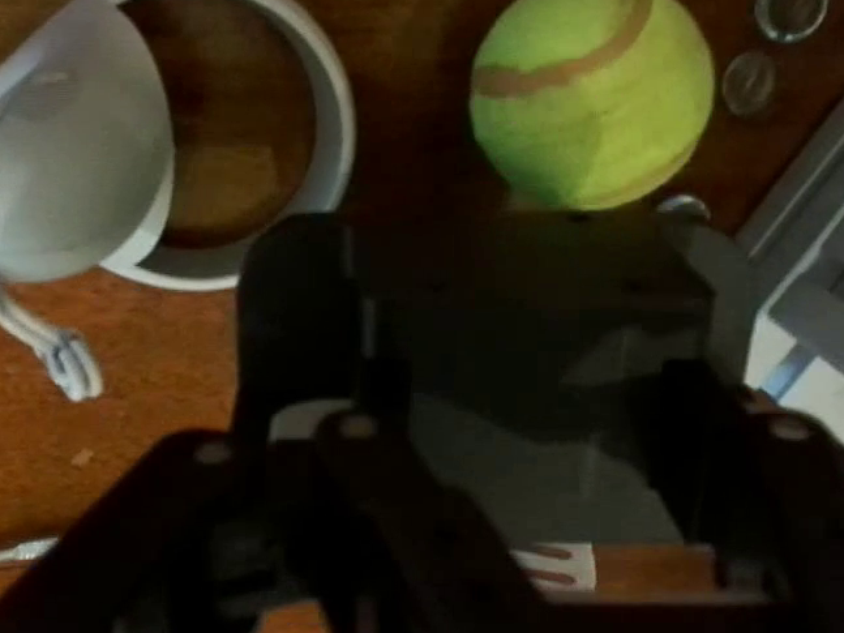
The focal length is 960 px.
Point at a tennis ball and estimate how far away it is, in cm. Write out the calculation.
Pixel: (592, 60)
Edge pixels: (472, 90), (712, 90)
Size in pixels = 712 − 472 = 240 px
True size ≈ 5.5 cm
Distance = focal length × true size / size in pixels = 960 × 5.5 / 240 = 22.0 cm
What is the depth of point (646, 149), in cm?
21.6
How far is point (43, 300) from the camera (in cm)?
30.8
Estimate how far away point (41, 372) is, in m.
0.315
